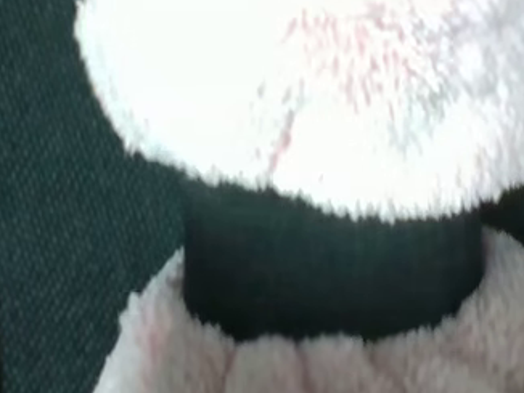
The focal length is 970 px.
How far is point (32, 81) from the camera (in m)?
0.207
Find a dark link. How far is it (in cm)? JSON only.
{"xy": [331, 268], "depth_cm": 15.2}
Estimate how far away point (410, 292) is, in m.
0.154
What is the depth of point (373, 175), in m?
0.142
